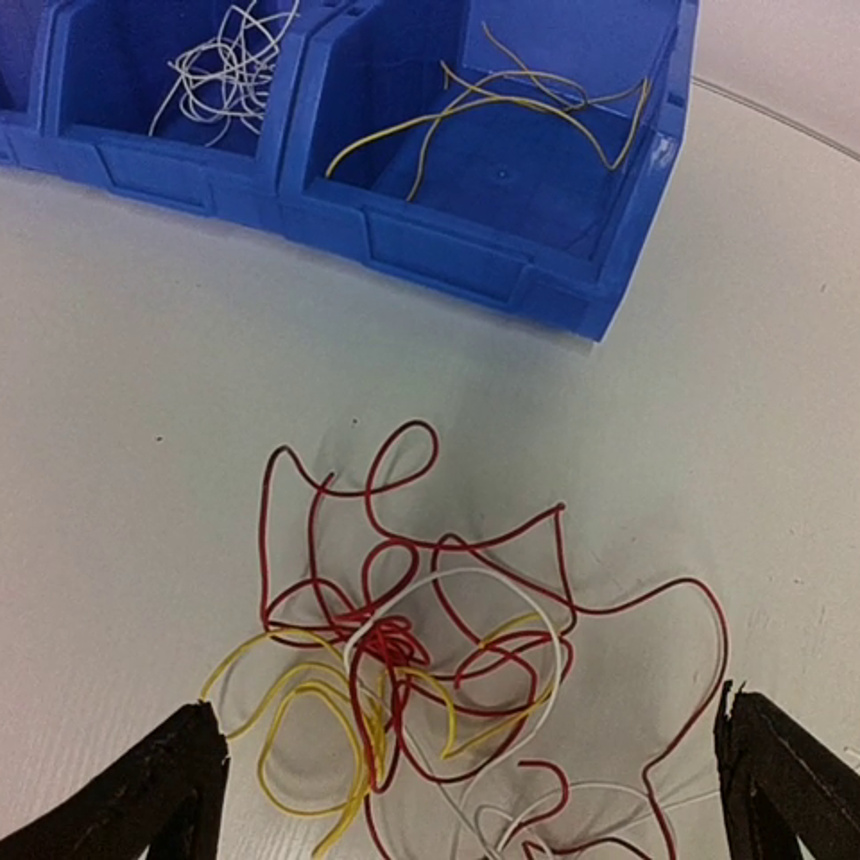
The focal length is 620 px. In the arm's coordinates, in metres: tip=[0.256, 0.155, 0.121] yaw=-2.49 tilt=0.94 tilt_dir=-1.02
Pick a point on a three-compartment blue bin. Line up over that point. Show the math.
Three-compartment blue bin: at (61, 90)
Where the gripper would land: (425, 733)
Offset right in the image ~ -0.201 m
Offset up in the image ~ 0.266 m
Image right, in the arm's axes = (cos(yaw), sin(yaw)) = (cos(-2.49), sin(-2.49)) = (-0.795, -0.606)
Image up, in the arm's axes = (-sin(yaw), cos(yaw)) = (0.606, -0.795)
Move = offset right * image right + offset up * image up = -0.201 * (-0.795, -0.606) + 0.266 * (0.606, -0.795) = (0.321, -0.090) m
New position = tip + move = (0.256, 0.155) + (0.321, -0.090) = (0.577, 0.065) m
Length of the move = sqrt(0.321**2 + (-0.090)**2) = 0.333 m
Lined up to begin with (within 0.02 m)? 0.333 >= 0.02, so no
